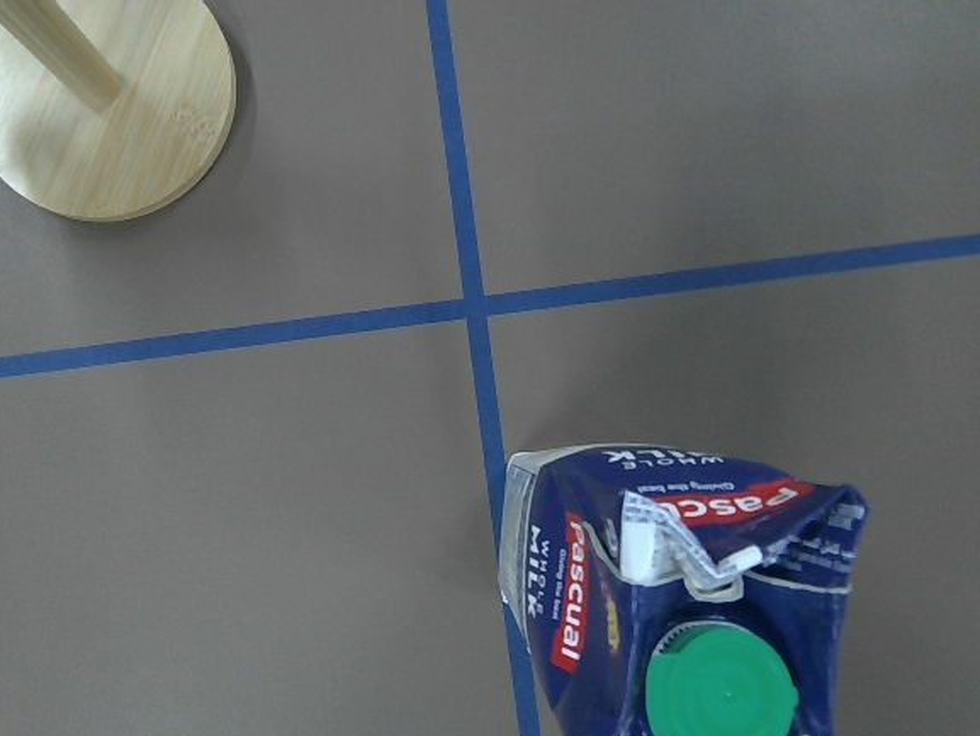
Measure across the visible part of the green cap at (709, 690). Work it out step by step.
Real span ≈ 3.3 cm
Edges: (648, 672), (791, 714)
Span in pixels = √((791 - 648)² + (714 - 672)²) = 149 px
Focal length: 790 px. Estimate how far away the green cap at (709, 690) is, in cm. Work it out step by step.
Depth = focal length × real span / span in pixels = 790 × 3.3 / 149 = 17.5 cm
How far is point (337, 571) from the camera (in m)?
0.37
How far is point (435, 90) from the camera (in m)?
0.38
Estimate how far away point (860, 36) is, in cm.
37.9
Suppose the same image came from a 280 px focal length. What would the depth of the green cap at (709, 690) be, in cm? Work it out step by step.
Depth = focal length × real span / span in pixels = 280 × 3.3 / 149 = 6.2 cm
